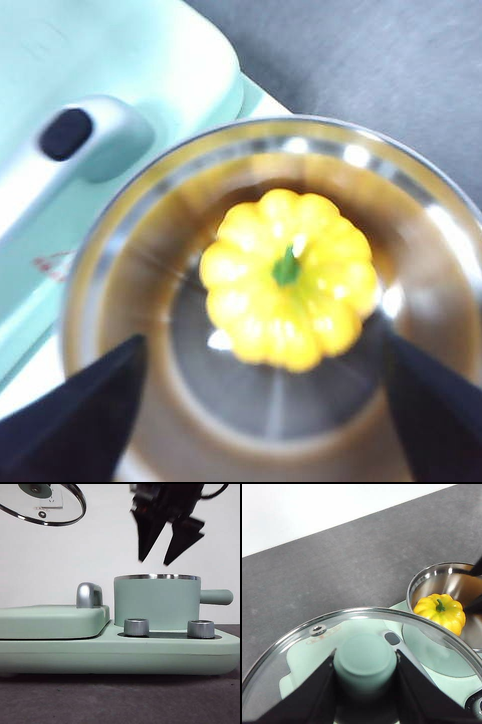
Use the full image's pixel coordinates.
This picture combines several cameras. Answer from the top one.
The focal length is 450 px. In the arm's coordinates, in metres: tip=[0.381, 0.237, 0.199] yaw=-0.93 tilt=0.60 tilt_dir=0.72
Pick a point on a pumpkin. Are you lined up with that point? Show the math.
Pumpkin: at (290, 277)
Where the gripper would land if it went straight down: (271, 346)
Gap right in the picture ≈ 0.008 m
Gap up in the picture ≈ 0.028 m
Picture right, in the arm's axes = (cos(yaw), sin(yaw)) = (cos(-0.93), sin(-0.93)) = (0.598, -0.802)
Picture up, in the arm's axes = (-sin(yaw), cos(yaw)) = (0.802, 0.598)
Move = gap right · picture right + gap up · picture up = 0.008 · (0.598, -0.802) + 0.028 · (0.802, 0.598) = (0.027, 0.010) m
Target = tip + move = (0.381, 0.237) + (0.027, 0.010) = (0.408, 0.247) m
Distance to move = √(0.027² + 0.010²) = 0.029 m
Lined up (within 0.02 m)? 0.029 ≥ 0.02, so no
